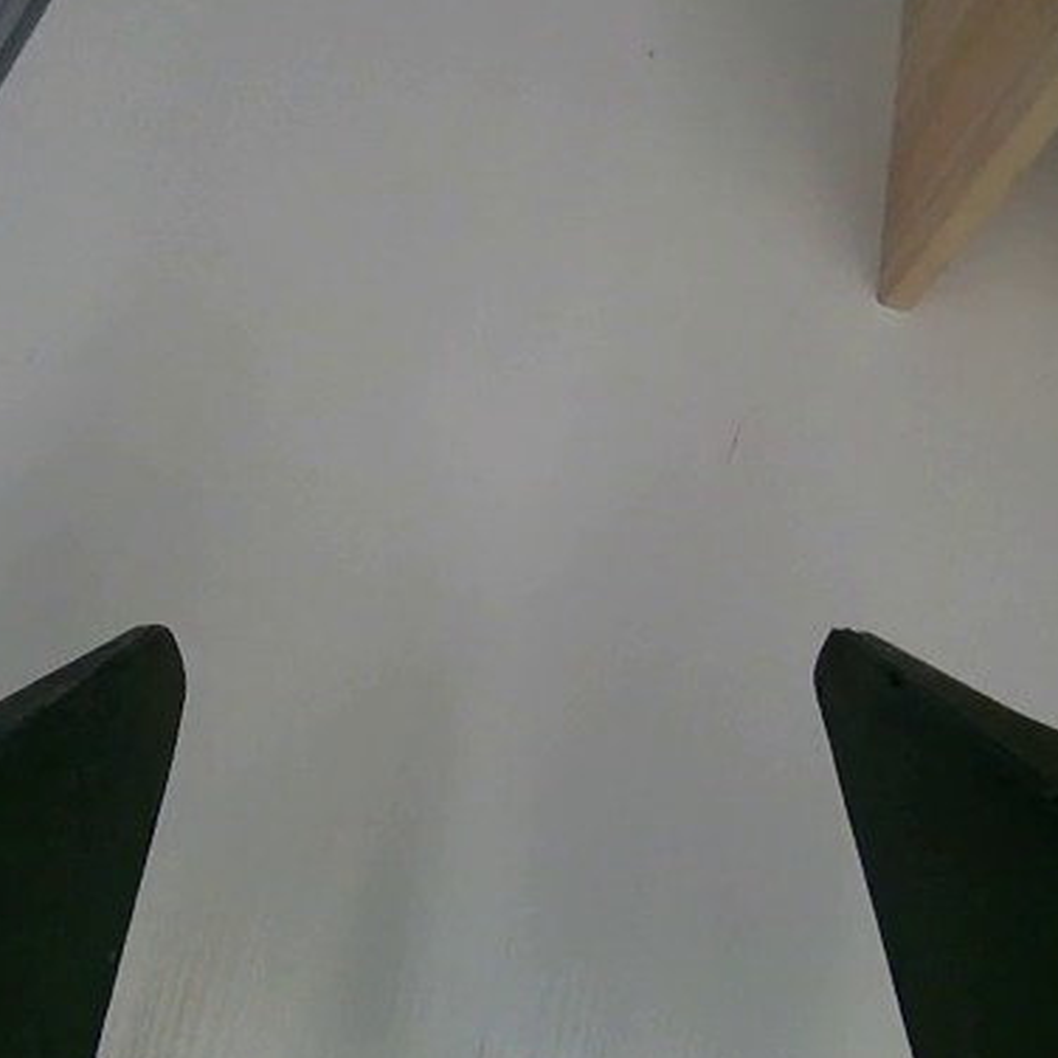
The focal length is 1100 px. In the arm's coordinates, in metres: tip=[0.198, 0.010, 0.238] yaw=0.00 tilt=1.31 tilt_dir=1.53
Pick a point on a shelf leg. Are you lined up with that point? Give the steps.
Shelf leg: at (1025, 71)
Going straight down, the gripper lands at: (413, 876)
Gap right in the picture ≈ 0.196 m
Gap up in the picture ≈ 0.263 m
Picture right, in the arm's axes = (cos(yaw), sin(yaw)) = (cos(0.00), sin(0.00)) = (1.000, 0.000)
Picture up, in the arm's axes = (-sin(yaw), cos(yaw)) = (0.000, 1.000)
Move = gap right · picture right + gap up · picture up = 0.196 · (1.000, 0.000) + 0.263 · (0.000, 1.000) = (0.196, 0.263) m
Goal = tip + move = (0.198, 0.010) + (0.196, 0.263) = (0.394, 0.273) m
Length of the move = √(0.196² + 0.263²) = 0.328 m
Lined up (within 0.02 m)? 0.328 ≥ 0.02, so no
